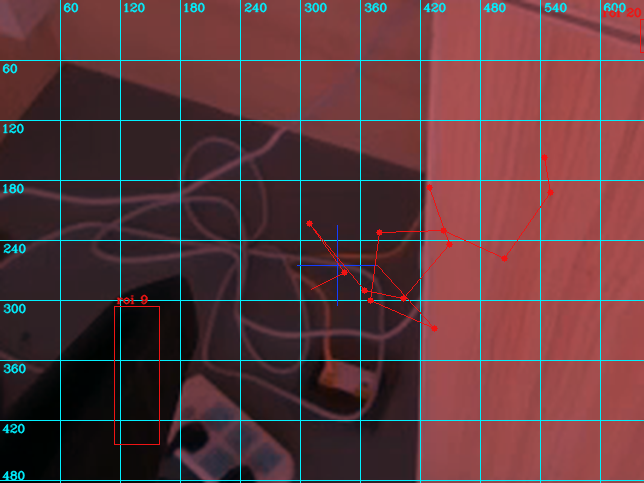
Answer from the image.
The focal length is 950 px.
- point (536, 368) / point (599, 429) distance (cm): 8
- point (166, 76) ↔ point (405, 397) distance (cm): 50
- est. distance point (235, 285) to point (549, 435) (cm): 54
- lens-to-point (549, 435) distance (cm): 67
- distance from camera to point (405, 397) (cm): 106
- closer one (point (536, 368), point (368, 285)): point (536, 368)
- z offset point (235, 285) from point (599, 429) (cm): 49
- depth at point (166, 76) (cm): 125
